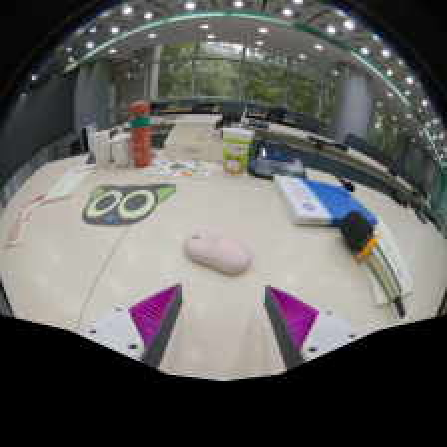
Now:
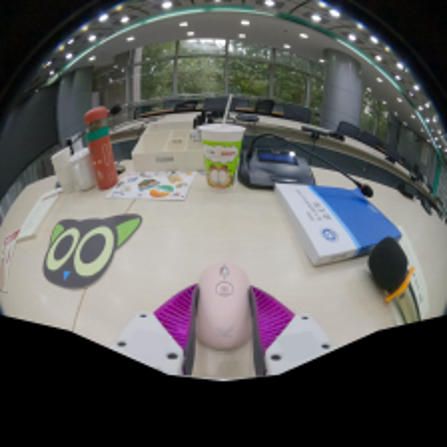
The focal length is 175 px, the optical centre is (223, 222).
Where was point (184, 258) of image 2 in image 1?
[208, 210]
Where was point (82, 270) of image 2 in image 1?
[126, 214]
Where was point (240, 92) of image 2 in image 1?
[254, 98]
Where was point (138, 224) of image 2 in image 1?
[173, 190]
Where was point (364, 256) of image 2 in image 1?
[337, 226]
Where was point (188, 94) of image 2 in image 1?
[203, 96]
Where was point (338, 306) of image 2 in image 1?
[313, 251]
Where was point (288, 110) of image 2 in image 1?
[299, 119]
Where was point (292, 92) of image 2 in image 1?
[306, 102]
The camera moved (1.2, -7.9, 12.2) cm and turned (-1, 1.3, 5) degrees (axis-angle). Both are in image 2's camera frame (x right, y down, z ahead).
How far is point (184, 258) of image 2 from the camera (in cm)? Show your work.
Match in image 1: (208, 210)
Lens distortion: small
Corrected for the turn = (208, 210) rotated by (1, -1.3, -5) degrees = (203, 208)
Disparity in y = 208 - 258 = -50 px
Pixels from centre = 208 - 222 = -14 px
Depth = (focal length * move down - pixels from centre * move ahead) / disparity = (175 * (-7.9) - (-14) * 12.2) / (-50) = (-1382.5 - (-170.8)) / (-50) = -1211.7 / (-50) = 24.2 cm
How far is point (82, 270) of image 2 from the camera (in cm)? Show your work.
Match in image 1: (126, 214)
Lens distortion: too large to triangulate
Depth: about 19.4 cm
